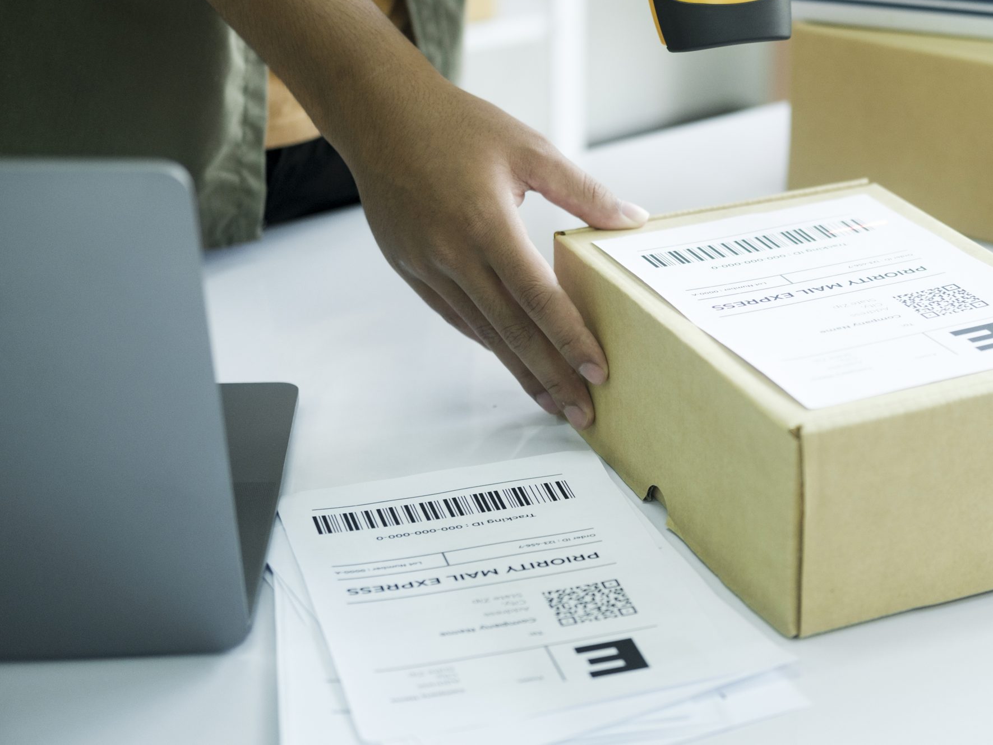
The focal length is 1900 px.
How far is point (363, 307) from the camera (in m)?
1.07
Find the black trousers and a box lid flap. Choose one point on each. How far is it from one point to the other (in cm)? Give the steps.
Black trousers: pixel (306, 181), depth ~ 118.9 cm
Box lid flap: pixel (869, 405), depth ~ 75.9 cm
Difference in the image plane ~ 33.5 cm
Depth difference = 118.9 - 75.9 = 43.0 cm
Distance = sqrt(difference in the image plane**2 + depth difference**2) = sqrt(33.5**2 + 43.0**2) = 54.5 cm
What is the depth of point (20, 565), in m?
0.74
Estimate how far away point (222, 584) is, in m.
0.76
